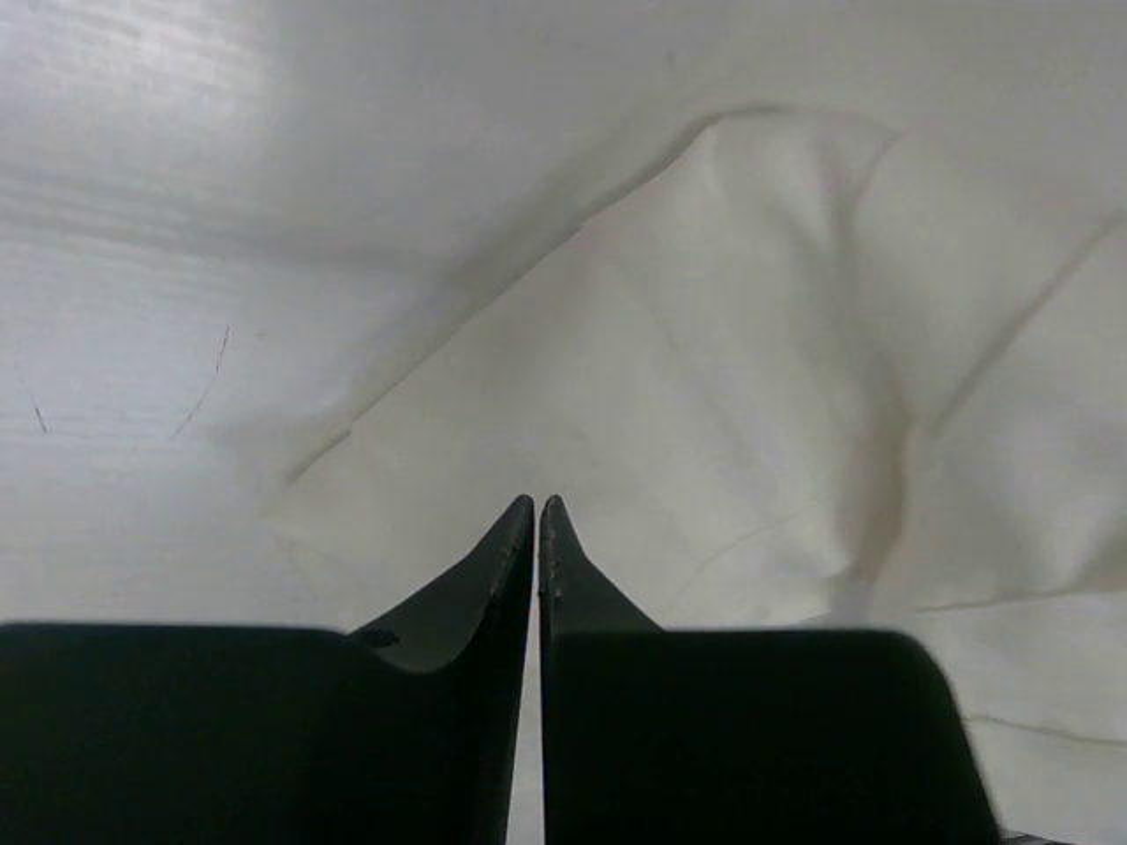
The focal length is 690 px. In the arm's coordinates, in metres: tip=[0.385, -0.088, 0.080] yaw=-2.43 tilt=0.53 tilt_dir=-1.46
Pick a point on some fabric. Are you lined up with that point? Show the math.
Fabric: pixel (807, 379)
Where the gripper would land: (475, 395)
Error right in the image ≈ 0.114 m
Error up in the image ≈ -0.007 m (measured parallel to the ground, though from here the point appears above the landing spot)
Image right, in the arm's axes = (cos(yaw), sin(yaw)) = (cos(-2.43), sin(-2.43)) = (-0.757, -0.653)
Image up, in the arm's axes = (-sin(yaw), cos(yaw)) = (0.653, -0.757)
Move = error right · image right + error up · image up = 0.114 · (-0.757, -0.653) + (-0.007) · (0.653, -0.757) = (-0.091, -0.069) m
Target = tip + move = (0.385, -0.088) + (-0.091, -0.069) = (0.294, -0.157) m
Length of the move = √((-0.091)² + (-0.069)²) = 0.114 m
Lined up (within 0.02 m)? 0.114 ≥ 0.02, so no
